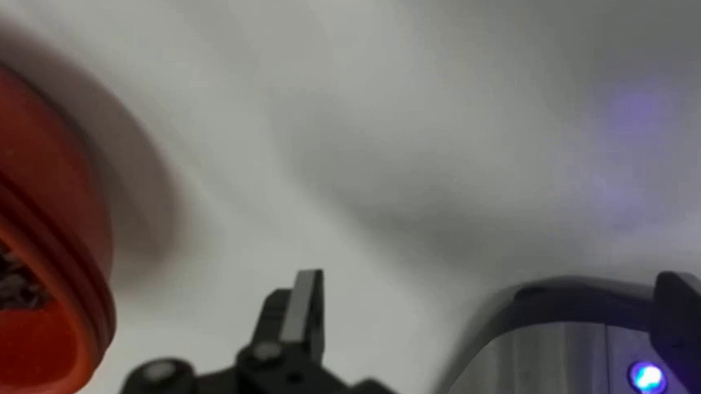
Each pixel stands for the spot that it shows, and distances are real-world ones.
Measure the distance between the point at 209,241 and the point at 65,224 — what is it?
0.072 meters

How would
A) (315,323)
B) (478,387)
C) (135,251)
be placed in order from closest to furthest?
1. (315,323)
2. (478,387)
3. (135,251)

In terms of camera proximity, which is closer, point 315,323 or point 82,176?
point 315,323

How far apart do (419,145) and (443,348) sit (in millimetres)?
109

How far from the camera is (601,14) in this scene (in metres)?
0.142

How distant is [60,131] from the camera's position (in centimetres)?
19.6

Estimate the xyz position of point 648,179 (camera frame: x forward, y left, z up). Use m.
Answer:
(0.169, -0.086, 0.005)

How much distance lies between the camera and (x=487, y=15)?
0.488 feet

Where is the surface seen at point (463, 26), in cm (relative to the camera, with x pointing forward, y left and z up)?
(15.2, -2.9, 4.3)

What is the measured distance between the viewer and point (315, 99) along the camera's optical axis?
17.9 centimetres

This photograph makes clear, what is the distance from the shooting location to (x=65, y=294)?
0.170 metres

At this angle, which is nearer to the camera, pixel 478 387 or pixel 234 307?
pixel 478 387

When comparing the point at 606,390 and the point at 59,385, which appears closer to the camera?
the point at 606,390

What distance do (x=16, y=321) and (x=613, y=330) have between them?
23.1 cm

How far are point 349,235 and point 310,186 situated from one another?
0.084 ft

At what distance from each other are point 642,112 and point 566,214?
0.041 m

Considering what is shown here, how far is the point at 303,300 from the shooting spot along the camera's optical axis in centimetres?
13.7

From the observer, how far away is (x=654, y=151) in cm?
16.2

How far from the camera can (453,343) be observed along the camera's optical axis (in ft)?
0.816

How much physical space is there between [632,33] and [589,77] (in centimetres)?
1.4

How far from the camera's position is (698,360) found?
0.135 m

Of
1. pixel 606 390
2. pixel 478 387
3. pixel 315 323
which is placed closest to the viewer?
pixel 315 323

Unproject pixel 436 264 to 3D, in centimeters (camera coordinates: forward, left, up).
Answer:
(21.6, -3.1, -2.5)
